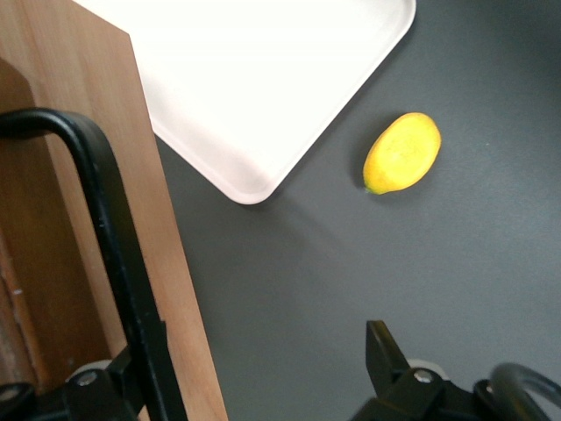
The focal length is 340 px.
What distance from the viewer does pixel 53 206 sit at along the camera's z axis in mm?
131

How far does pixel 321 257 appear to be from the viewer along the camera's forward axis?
1.256 ft

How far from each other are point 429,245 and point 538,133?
15.1 cm

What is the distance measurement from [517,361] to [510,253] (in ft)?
0.415

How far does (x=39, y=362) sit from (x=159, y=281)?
0.071 m

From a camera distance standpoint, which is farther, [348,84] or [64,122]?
[348,84]

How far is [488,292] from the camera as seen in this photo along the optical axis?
362 mm

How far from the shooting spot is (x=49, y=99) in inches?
5.53

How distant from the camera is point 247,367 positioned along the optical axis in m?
0.422

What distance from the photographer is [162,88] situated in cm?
37.0

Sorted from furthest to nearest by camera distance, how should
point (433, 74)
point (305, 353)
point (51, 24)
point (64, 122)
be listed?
point (305, 353) → point (433, 74) → point (51, 24) → point (64, 122)

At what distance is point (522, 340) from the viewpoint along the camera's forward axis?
0.366 metres

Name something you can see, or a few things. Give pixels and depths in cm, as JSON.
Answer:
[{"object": "black handle", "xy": [114, 246], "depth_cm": 10.6}, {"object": "smooth tray", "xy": [263, 79], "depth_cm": 35.4}]

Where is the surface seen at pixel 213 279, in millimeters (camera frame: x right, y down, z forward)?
(-86, 82, 407)

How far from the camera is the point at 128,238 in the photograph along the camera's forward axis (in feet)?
0.370

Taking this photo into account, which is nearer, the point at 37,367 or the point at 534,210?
the point at 37,367

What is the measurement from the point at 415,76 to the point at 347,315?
26.7cm

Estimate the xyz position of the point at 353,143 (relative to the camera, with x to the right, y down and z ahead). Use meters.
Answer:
(0.073, -0.071, 0.356)
